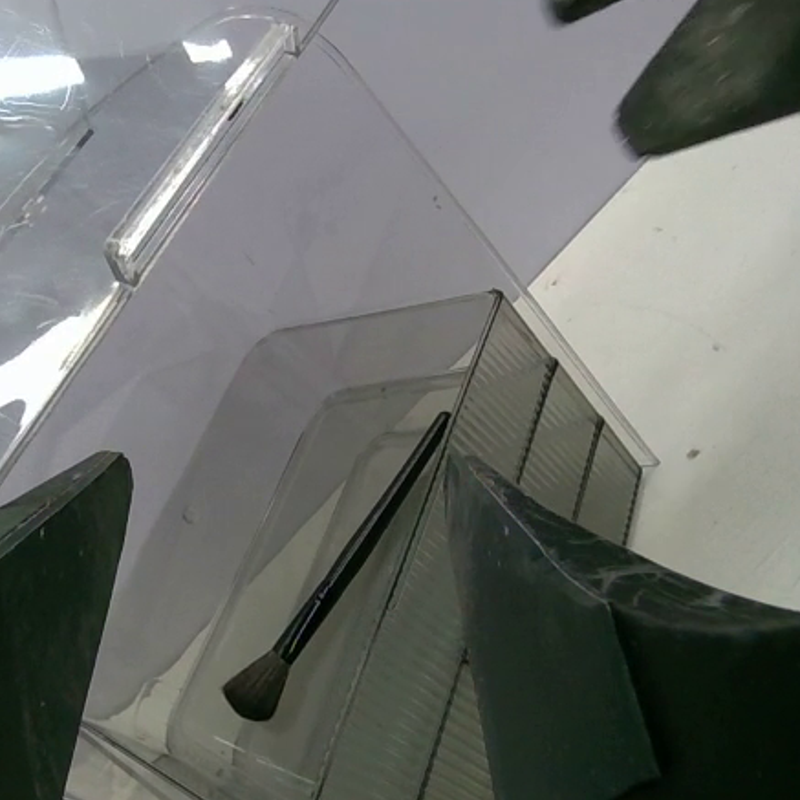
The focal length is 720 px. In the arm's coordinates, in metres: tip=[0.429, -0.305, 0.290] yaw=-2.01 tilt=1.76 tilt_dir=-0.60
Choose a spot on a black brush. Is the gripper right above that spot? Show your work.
Black brush: at (255, 689)
Where the gripper would land: below the image
Offset right in the image ≈ -0.149 m
Offset up in the image ≈ 0.074 m
Image right, in the arm's axes = (cos(yaw), sin(yaw)) = (cos(-2.01), sin(-2.01)) = (-0.425, -0.905)
Image up, in the arm's axes = (-sin(yaw), cos(yaw)) = (0.905, -0.425)
Move = offset right · image right + offset up · image up = -0.149 · (-0.425, -0.905) + 0.074 · (0.905, -0.425) = (0.130, 0.103) m
New position = tip + move = (0.429, -0.305) + (0.130, 0.103) = (0.559, -0.202) m
Distance to move = √(0.130² + 0.103²) = 0.166 m
Lined up (within 0.02 m)? 0.166 ≥ 0.02, so no
